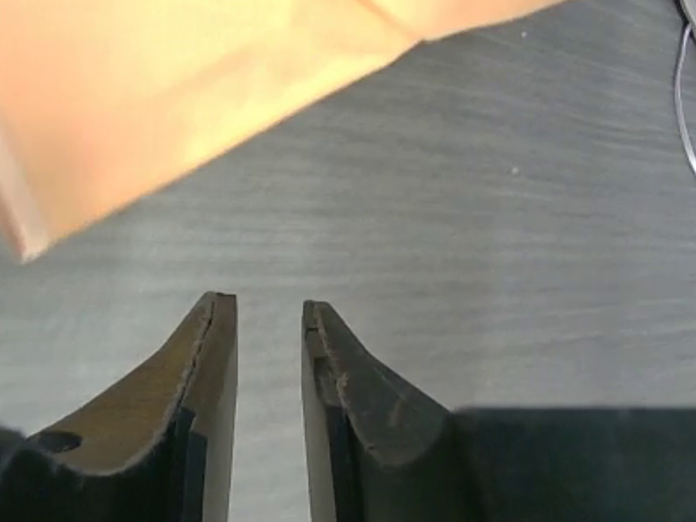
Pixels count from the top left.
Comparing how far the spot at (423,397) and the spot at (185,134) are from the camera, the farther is the spot at (185,134).
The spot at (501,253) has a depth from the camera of 34.7 cm.
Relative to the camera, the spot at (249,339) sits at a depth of 26.4 cm.
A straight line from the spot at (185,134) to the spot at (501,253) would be 19.0 cm long.
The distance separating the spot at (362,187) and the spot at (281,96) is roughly 6.8 cm.
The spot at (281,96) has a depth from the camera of 23.0 cm.
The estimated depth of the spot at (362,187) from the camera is 28.6 cm.
